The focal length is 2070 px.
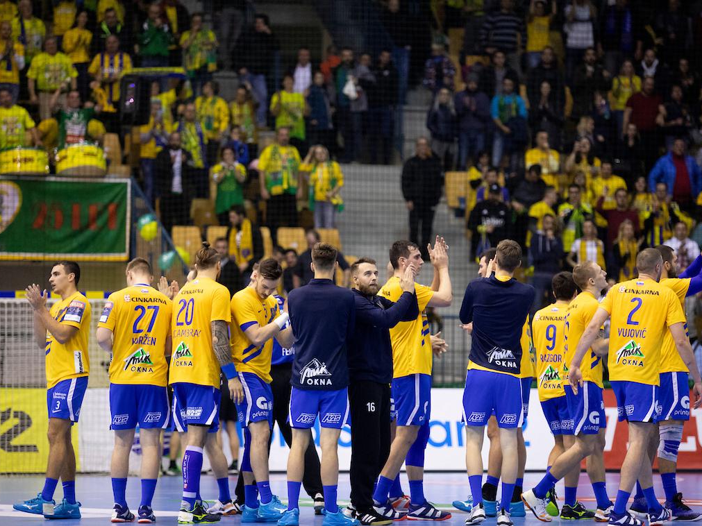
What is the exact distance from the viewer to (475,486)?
17677mm

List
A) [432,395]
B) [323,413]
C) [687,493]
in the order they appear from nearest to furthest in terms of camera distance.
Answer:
[323,413]
[687,493]
[432,395]

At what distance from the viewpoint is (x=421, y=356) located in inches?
759

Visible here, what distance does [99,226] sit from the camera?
3373 centimetres

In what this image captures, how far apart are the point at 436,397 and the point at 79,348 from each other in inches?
454

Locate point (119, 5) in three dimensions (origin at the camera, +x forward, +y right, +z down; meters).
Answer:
(42.21, -4.72, -5.26)

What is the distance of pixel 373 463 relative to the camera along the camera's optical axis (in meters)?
17.3

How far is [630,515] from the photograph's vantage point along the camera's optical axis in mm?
17164

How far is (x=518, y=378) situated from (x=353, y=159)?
23.9 metres

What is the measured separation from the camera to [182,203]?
37722 mm

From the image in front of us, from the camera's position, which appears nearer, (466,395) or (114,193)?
(466,395)

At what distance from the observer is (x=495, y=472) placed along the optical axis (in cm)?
1892

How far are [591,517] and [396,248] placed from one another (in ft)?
10.4

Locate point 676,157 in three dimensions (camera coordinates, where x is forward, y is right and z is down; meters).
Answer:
(40.59, 6.41, -2.08)

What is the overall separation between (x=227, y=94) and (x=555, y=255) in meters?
11.0

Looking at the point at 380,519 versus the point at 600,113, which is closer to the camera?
the point at 380,519

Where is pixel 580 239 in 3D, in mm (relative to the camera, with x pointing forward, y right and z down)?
(35960, 3993, -405)

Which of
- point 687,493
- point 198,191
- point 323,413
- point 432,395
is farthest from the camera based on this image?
point 198,191

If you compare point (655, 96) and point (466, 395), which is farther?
point (655, 96)

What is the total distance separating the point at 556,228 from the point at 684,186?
5483mm

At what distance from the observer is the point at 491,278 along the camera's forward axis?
1841cm

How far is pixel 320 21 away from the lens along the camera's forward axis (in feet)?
158

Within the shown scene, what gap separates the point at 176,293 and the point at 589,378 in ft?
13.3
